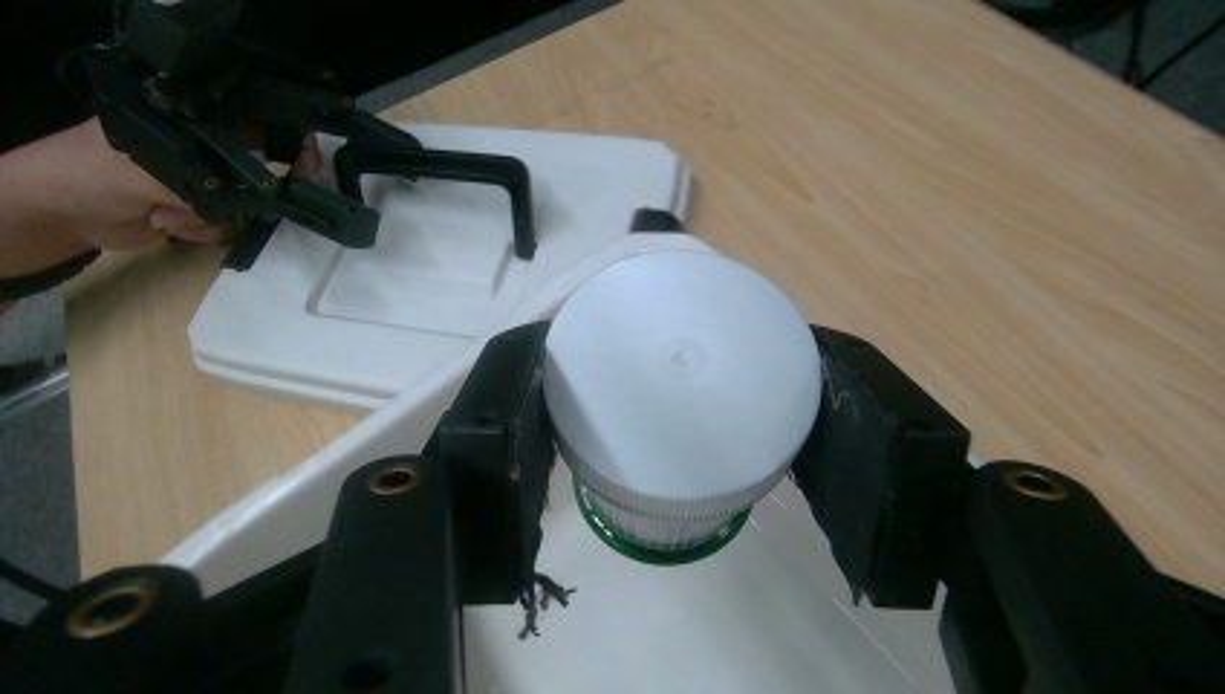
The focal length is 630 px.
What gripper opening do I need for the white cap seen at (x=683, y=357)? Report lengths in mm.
41 millimetres.
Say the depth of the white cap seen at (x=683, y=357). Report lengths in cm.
9.0 centimetres.
